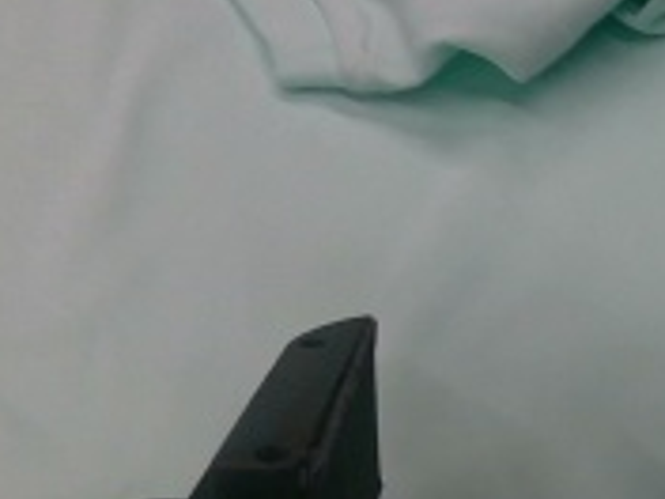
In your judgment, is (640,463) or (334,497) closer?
(334,497)

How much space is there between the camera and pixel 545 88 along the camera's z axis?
0.155 meters

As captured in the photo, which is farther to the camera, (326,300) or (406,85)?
(406,85)

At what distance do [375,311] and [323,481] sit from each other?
6.7 cm

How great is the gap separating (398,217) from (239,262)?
0.092 ft

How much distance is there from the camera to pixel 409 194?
0.481 feet

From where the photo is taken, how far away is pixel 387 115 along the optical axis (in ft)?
0.519

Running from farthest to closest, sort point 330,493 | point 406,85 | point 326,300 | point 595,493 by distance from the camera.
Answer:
point 406,85 → point 326,300 → point 595,493 → point 330,493

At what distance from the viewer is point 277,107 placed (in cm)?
16.4

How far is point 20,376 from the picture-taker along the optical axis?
0.462ft

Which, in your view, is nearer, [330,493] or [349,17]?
[330,493]

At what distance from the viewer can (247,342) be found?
0.448ft

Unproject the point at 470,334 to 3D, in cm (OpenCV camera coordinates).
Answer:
(2.2, 1.3, 12.9)

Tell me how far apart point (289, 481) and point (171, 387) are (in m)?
0.071

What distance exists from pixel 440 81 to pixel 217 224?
0.165 ft

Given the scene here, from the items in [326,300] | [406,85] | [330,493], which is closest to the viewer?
[330,493]

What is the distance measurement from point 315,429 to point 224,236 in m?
0.080

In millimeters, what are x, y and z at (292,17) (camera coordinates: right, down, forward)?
(-7, -47, 176)

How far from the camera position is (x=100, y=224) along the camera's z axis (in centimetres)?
15.5

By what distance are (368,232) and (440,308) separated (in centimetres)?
2.0

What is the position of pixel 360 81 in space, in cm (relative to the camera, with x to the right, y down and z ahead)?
(0.6, -3.2, 16.1)

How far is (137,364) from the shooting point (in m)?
0.138

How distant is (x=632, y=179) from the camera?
0.458 feet
